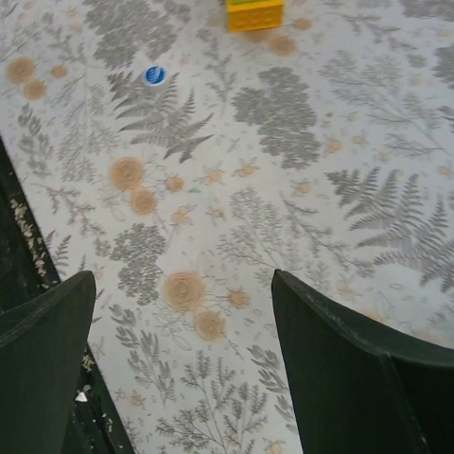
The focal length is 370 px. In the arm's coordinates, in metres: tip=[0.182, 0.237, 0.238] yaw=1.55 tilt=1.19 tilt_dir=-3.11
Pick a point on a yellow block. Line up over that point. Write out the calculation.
Yellow block: at (256, 14)
Spot straight below the gripper: (214, 322)
Gap right in the image ≈ 0.057 m
Gap up in the image ≈ 0.344 m
Image right, in the arm's axes = (cos(yaw), sin(yaw)) = (cos(1.55), sin(1.55)) = (0.021, 1.000)
Image up, in the arm's axes = (-sin(yaw), cos(yaw)) = (-1.000, 0.021)
Move = gap right × image right + gap up × image up = 0.057 × (0.021, 1.000) + 0.344 × (-1.000, 0.021) = (-0.343, 0.064) m
Target = tip + move = (0.182, 0.237) + (-0.343, 0.064) = (-0.161, 0.301) m
Distance to move = √((-0.343)² + 0.064²) = 0.349 m
Lined up to begin with (within 0.02 m)? 0.349 ≥ 0.02, so no
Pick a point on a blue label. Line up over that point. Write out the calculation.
Blue label: at (155, 73)
Spot straight below the gripper: (214, 322)
Gap right in the image ≈ -0.063 m
Gap up in the image ≈ 0.282 m
Image right, in the arm's axes = (cos(yaw), sin(yaw)) = (cos(1.55), sin(1.55)) = (0.021, 1.000)
Image up, in the arm's axes = (-sin(yaw), cos(yaw)) = (-1.000, 0.021)
Move = gap right × image right + gap up × image up = -0.063 × (0.021, 1.000) + 0.282 × (-1.000, 0.021) = (-0.283, -0.057) m
Target = tip + move = (0.182, 0.237) + (-0.283, -0.057) = (-0.101, 0.180) m
Distance to move = √((-0.283)² + (-0.057)²) = 0.289 m
Lined up to begin with (within 0.02 m)? 0.289 ≥ 0.02, so no
